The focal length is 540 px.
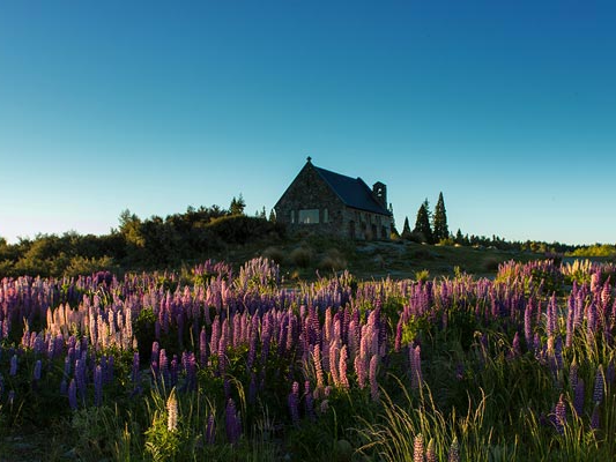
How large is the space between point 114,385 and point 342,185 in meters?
47.7

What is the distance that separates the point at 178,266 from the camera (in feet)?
67.3

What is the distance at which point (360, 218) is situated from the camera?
4987cm

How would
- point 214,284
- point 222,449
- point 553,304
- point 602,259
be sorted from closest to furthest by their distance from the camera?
point 222,449, point 553,304, point 214,284, point 602,259

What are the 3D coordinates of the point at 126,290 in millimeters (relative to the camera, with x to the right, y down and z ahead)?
(-3006, 987, 8906)

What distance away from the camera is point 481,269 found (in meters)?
18.6

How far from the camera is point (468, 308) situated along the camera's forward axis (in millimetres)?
6092

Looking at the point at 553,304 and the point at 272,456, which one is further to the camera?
the point at 553,304

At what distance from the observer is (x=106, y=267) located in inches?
650

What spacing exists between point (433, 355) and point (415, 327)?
0.59 metres

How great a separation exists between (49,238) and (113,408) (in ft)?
79.5

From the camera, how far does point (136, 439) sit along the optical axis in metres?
3.22

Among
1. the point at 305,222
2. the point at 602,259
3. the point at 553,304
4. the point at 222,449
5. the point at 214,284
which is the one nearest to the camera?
the point at 222,449

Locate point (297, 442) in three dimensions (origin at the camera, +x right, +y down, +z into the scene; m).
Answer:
(-0.07, 1.35, 3.41)

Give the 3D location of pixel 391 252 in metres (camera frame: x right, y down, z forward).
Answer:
(3.48, 0.89, 22.36)

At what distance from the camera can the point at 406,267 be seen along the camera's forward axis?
1868cm

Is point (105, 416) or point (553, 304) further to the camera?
point (553, 304)

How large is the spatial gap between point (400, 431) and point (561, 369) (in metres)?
1.19

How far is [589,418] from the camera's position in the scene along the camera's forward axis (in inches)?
125

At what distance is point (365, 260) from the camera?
66.9ft

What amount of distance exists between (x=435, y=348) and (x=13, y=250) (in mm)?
24480

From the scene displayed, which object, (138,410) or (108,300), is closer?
(138,410)

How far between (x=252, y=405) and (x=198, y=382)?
0.50 metres
